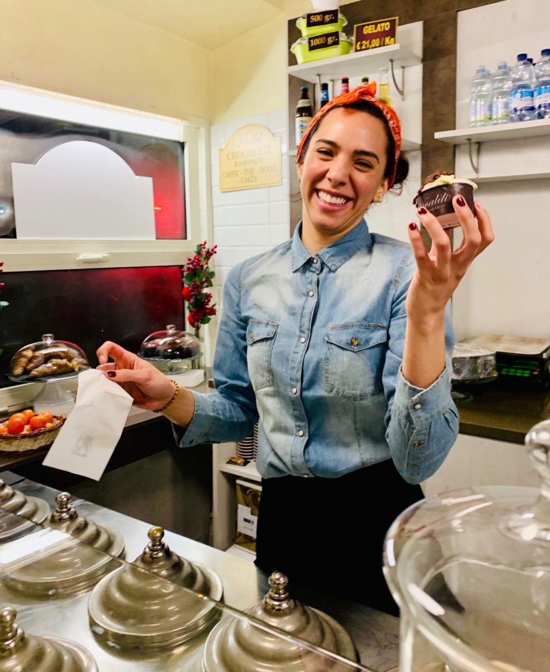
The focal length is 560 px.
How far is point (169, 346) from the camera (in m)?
2.830
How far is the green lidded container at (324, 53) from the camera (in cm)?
246.3
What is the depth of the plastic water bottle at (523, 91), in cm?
208.4
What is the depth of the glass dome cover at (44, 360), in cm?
230.9
